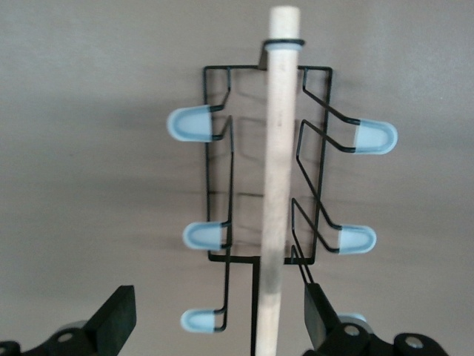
**Question:** Operator question: how far should I jog the arm left/right and up/down to center on the rod at (284, 16)?
**Answer:** Right by 3.0 cm / up by 13.7 cm.

**Question:** What distance separates the rod at (284, 16) from the camera?
**Answer:** 12.5 cm.

